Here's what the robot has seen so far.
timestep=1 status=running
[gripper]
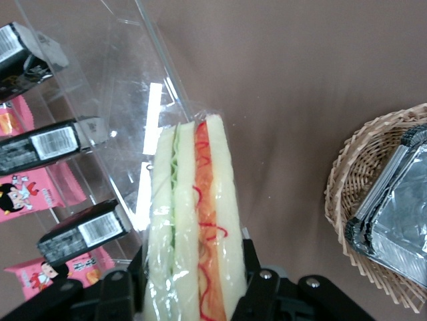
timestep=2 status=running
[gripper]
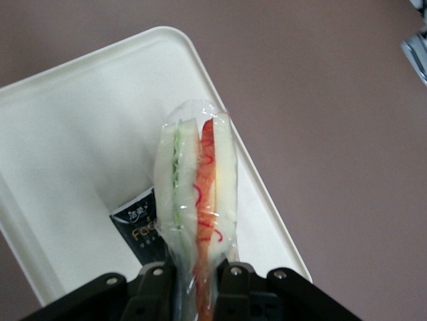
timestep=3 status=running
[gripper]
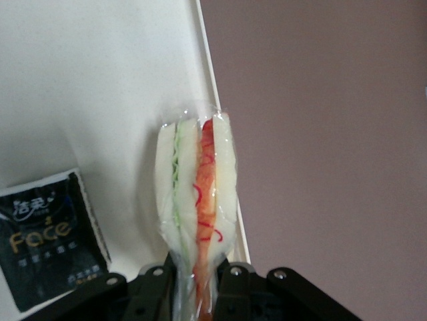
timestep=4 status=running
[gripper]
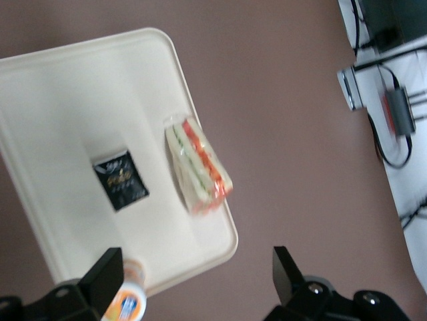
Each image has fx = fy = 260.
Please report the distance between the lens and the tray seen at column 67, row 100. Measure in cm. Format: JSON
{"value_cm": 36.3}
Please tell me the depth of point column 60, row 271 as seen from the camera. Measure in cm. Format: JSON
{"value_cm": 36.2}
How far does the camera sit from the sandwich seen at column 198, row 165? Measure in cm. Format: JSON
{"value_cm": 37.8}
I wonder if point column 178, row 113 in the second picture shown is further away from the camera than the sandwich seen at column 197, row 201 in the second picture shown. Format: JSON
{"value": true}
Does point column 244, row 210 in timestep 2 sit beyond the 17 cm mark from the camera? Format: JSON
{"value": true}
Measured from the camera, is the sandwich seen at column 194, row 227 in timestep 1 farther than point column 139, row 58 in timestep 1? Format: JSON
{"value": false}
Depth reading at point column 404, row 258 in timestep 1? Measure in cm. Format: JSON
{"value_cm": 29.7}
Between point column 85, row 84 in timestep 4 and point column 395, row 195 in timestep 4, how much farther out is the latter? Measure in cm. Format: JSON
{"value_cm": 14.7}
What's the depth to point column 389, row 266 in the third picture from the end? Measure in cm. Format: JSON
{"value_cm": 34.4}
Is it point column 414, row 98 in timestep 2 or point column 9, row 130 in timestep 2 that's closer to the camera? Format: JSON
{"value": "point column 9, row 130 in timestep 2"}
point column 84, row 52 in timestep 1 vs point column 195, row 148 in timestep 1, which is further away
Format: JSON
{"value": "point column 84, row 52 in timestep 1"}
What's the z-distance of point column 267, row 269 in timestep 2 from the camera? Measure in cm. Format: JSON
{"value_cm": 31.2}
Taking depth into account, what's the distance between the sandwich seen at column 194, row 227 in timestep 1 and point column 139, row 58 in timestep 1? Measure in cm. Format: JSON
{"value_cm": 26.9}
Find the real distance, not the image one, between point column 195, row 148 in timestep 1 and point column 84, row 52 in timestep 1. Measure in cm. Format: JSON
{"value_cm": 25.8}
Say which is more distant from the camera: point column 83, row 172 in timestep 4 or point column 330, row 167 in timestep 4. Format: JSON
{"value": "point column 330, row 167 in timestep 4"}
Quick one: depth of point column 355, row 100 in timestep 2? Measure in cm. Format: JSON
{"value_cm": 34.8}
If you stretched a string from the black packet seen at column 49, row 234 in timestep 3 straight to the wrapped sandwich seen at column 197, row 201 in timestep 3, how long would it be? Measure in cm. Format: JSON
{"value_cm": 10.0}
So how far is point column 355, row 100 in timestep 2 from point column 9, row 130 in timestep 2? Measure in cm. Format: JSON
{"value_cm": 42.2}
